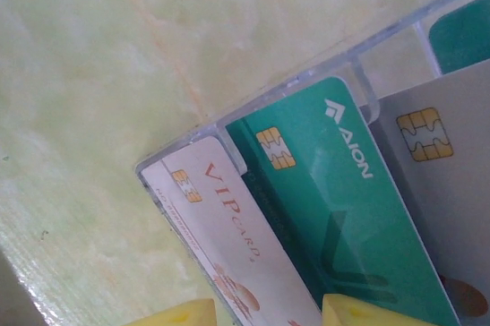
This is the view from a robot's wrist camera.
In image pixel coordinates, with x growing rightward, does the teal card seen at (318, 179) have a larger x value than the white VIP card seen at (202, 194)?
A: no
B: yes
B: yes
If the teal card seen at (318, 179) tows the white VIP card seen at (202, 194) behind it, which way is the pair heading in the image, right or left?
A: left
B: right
B: right
